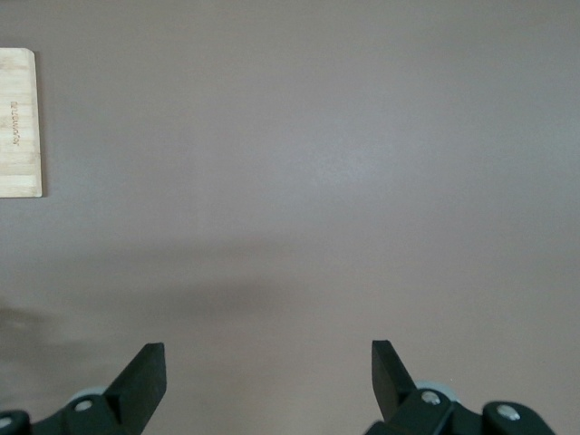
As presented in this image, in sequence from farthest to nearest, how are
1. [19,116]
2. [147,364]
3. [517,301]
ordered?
[517,301], [19,116], [147,364]

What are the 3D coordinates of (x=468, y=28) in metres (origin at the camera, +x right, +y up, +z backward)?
(0.296, 0.321, -0.585)

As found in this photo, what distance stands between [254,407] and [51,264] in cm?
43.4

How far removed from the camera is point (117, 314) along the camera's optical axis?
23.88 inches

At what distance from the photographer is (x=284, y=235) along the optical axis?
0.60 m

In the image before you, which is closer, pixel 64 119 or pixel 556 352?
pixel 64 119

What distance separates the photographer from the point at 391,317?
0.61 metres

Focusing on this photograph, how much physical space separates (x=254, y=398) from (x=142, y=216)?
375 millimetres

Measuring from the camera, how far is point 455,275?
0.61 meters

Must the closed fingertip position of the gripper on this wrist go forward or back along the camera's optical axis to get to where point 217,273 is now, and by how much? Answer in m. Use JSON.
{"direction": "forward", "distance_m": 0.441}

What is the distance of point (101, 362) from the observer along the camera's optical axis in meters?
0.61

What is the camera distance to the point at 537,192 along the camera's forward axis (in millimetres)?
604

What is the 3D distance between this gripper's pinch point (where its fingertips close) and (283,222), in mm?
441

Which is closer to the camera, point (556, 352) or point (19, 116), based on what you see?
point (19, 116)

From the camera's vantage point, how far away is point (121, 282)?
23.75 inches

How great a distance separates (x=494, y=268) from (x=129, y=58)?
2.366ft

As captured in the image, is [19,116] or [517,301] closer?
[19,116]

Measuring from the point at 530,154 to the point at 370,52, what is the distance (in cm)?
32.8

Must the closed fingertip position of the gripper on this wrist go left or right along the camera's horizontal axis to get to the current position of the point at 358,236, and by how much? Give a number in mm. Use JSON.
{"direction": "right", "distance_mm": 125}

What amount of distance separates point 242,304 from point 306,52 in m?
0.44

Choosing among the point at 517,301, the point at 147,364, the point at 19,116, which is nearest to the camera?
the point at 147,364

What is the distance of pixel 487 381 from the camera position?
0.62 meters

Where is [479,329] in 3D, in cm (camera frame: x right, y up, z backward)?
(33.3, -19.6, -61.8)

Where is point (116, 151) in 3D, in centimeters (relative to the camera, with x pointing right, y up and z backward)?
(-29.7, 11.3, -58.9)

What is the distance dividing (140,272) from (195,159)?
217 mm

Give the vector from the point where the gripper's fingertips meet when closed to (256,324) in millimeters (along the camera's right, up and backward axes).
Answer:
(-52, -125, -448)

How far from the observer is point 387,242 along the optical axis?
1.988 feet
